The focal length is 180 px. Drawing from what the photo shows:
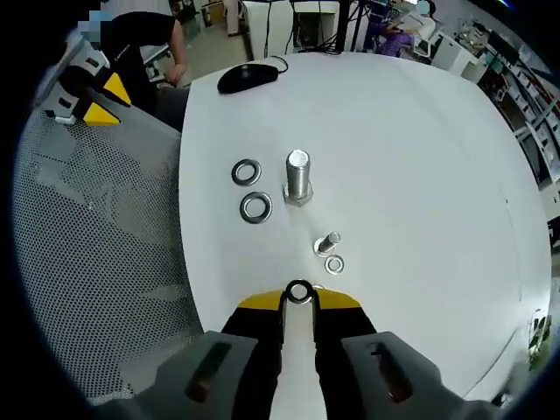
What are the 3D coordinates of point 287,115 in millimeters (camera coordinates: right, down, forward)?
(-5, -135, 240)

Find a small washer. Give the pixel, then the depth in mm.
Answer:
(335,263), 174 mm

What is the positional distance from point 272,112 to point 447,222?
295 millimetres

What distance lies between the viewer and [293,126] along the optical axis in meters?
0.233

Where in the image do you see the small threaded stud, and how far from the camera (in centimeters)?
(328,241), 12.7 centimeters

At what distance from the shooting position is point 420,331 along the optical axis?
143 mm

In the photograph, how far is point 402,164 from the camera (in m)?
0.212

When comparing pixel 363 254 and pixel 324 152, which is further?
pixel 324 152

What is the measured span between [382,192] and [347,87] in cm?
21.1

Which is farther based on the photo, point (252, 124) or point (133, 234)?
point (252, 124)

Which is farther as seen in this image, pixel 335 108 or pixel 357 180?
pixel 335 108

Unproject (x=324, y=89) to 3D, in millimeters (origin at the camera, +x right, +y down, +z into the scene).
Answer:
(57, -205, 263)

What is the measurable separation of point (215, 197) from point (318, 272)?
0.141 m

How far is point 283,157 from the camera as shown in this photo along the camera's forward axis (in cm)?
21.7

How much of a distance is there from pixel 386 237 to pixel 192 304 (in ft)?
0.832

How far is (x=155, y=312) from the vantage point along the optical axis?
0.476 ft

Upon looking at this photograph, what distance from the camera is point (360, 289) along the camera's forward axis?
166 millimetres

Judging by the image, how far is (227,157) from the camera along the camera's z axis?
0.723 feet

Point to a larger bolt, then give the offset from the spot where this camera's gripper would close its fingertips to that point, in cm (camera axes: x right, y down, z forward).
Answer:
[298, 178], offset (-0.5, -8.2, 2.4)

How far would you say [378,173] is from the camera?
207 millimetres
